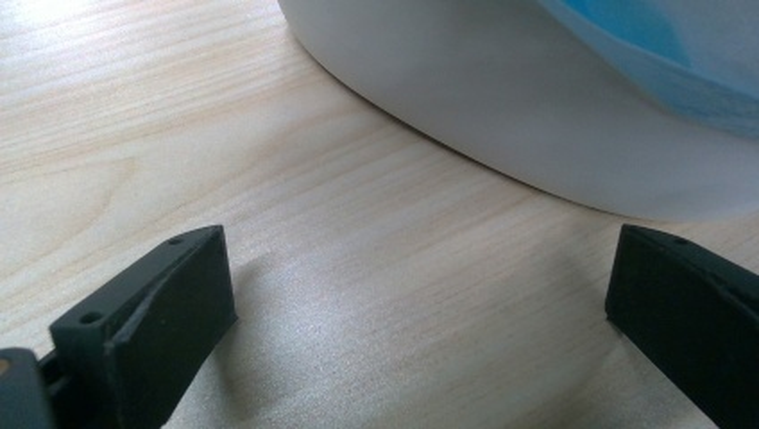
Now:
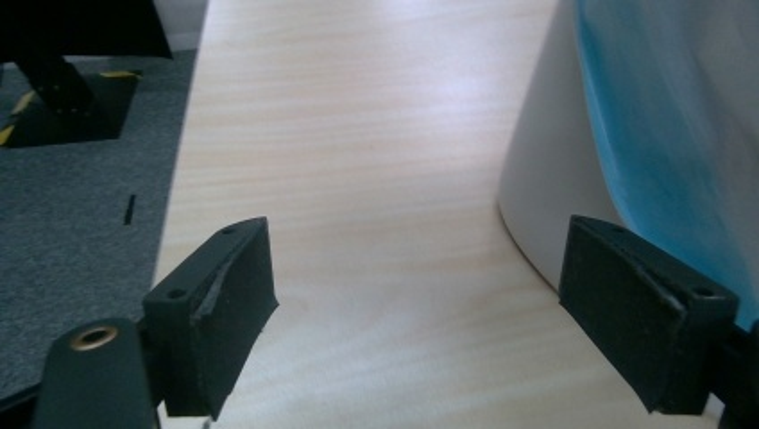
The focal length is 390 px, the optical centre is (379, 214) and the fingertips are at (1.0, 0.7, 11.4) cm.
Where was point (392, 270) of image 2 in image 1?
[130, 139]
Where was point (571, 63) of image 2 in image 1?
out of view
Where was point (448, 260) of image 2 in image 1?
[219, 104]
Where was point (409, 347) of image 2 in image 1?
[159, 234]
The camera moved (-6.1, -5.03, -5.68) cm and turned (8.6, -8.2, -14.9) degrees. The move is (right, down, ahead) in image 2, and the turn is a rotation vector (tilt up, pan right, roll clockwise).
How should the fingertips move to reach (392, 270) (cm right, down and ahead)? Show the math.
Match in image 1: (130, 139)
Lens distortion: small
Without the rotation = (130, 139) rotated by (-8.6, 8.2, 14.9) degrees = (224, 153)
Shift in x = 224 - 392 = -168 px
Pixels from centre = 224 - 379 = -155 px
Depth = (focal length × move right - pixels from centre × move ahead) / shift = (390 × (-6.1) - (-155) × (-5.68)) / (-168) = (-2379 - 880.4) / (-168) = -3259.4 / (-168) = 19.4 cm
Right of the camera = (x - centre x) × depth / focal length = (392 - 379) × 19.4 / 390 = 0.6 cm
Down from the camera = (y - centre y) × depth / focal length = (270 - 214) × 19.4 / 390 = 2.8 cm
Offset = (right, down, depth) - fingertips = (0.6, 2.8, 19.4) - (1.0, 0.7, 11.4) = (-0.4, 2.1, 8.0) cm
If I closed now, would that point be between the fingertips? no
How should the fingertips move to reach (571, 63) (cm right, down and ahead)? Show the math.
Match in image 1: out of view, so can't triangulate
Estimated depth ≈ 13.2 cm
Right of the camera = (x - centre x) × depth / focal length = (571 - 379) × 13.2 / 390 = 6.5 cm
Down from the camera = (y - centre y) × depth / focal length = (63 - 214) × 13.2 / 390 = -5.1 cm
Offset = (right, down, depth) - fingertips = (6.5, -5.1, 13.2) - (1.0, 0.7, 11.4) = (5.5, -5.8, 1.8) cm
If I closed now, would that point be between the fingertips? no
